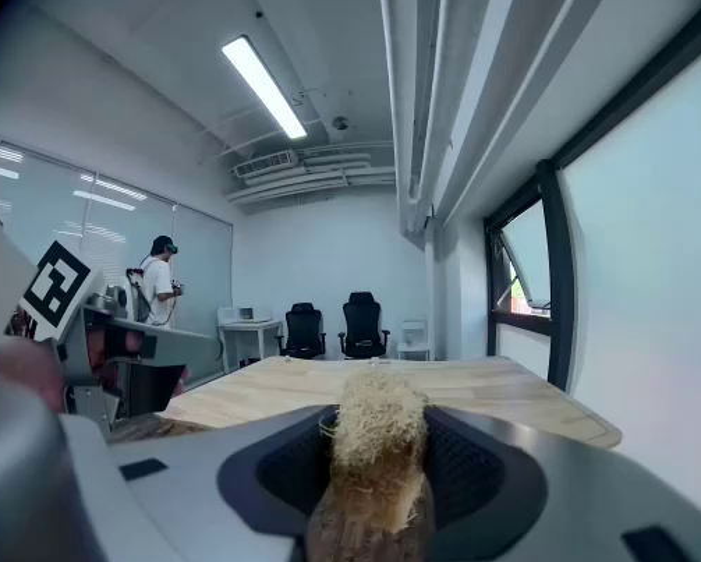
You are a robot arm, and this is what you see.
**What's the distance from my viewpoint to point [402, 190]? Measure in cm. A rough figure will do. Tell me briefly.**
Somewhere near 179 cm.

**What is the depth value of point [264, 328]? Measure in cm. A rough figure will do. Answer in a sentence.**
The depth is 282 cm.

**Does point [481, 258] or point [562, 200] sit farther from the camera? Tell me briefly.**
Point [481, 258].

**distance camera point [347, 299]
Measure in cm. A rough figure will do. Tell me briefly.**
Close to 305 cm.

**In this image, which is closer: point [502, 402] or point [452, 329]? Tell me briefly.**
Going with point [502, 402].

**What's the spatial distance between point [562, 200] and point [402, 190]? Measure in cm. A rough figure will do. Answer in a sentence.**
It's about 128 cm.

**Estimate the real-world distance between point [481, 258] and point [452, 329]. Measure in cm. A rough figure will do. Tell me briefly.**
About 83 cm, straight-line.

